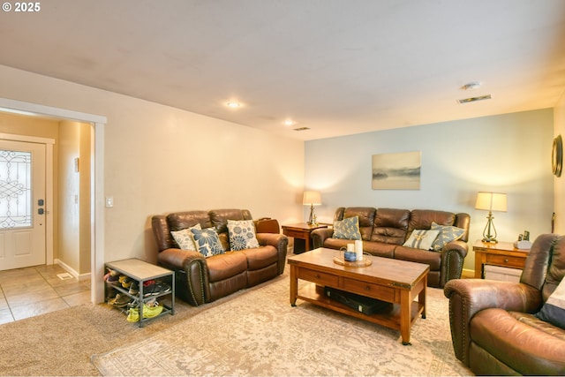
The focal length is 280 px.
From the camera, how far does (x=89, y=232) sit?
4090 mm

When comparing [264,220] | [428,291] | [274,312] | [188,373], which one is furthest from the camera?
[264,220]

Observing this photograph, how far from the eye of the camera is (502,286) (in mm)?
2068

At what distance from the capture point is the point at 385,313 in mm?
2586

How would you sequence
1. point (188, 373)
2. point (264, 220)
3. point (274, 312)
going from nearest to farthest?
1. point (188, 373)
2. point (274, 312)
3. point (264, 220)

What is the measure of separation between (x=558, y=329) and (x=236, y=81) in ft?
10.3

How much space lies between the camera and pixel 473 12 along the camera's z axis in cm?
171

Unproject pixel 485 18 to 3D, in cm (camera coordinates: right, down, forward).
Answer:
(128, -107, 176)

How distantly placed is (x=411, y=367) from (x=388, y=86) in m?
2.54

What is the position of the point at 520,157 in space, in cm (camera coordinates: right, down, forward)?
(332, -43, 390)

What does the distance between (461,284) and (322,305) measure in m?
1.28

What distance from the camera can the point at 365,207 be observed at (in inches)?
194

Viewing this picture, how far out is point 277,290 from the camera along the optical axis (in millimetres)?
3539

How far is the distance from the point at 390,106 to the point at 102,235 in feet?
12.5

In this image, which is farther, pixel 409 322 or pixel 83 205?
pixel 83 205

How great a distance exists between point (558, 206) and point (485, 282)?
2.26 meters

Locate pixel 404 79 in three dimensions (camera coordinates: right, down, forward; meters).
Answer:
(1.20, -1.07, 2.74)

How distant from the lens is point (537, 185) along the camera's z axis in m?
3.79

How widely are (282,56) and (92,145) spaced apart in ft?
7.79

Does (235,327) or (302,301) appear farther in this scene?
(302,301)

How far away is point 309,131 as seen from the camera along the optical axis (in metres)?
5.16

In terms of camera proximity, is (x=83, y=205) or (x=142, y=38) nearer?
(x=142, y=38)

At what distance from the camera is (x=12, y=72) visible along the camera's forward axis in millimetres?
2584
